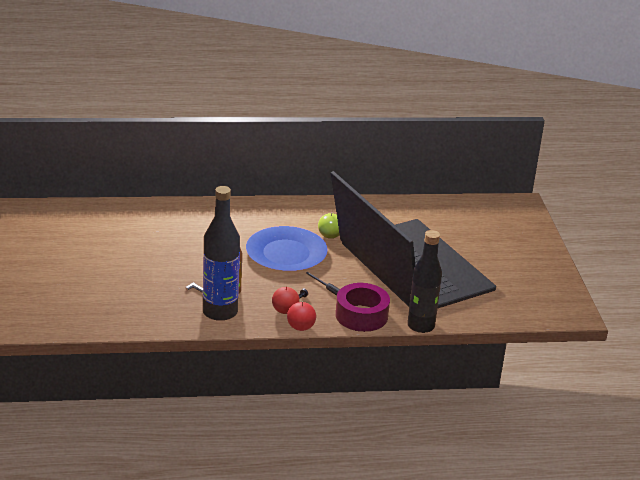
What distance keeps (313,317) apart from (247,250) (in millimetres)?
318

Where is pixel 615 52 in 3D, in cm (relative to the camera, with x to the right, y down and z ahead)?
(123.2, -78.1, 547.3)

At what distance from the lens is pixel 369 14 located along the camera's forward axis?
5.679 m

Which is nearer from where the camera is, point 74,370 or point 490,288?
point 490,288

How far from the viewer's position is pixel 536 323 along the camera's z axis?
2.854m

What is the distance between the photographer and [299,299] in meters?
2.822

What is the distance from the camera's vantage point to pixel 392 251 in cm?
282.6

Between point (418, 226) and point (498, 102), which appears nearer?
point (418, 226)

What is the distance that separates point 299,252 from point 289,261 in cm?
4.5

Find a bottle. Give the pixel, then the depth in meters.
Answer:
(221,262), 2.713 meters

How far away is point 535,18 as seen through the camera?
18.009 feet

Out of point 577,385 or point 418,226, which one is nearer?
point 418,226

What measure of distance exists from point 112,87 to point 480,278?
2.661 metres

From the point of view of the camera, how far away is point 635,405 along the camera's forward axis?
374.7 centimetres

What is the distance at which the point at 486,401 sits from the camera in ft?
12.211

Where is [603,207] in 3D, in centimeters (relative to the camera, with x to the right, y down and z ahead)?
(101.0, -11.6, 467.7)

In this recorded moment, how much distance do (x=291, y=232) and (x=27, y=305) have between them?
25.38 inches

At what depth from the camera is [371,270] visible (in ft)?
9.779
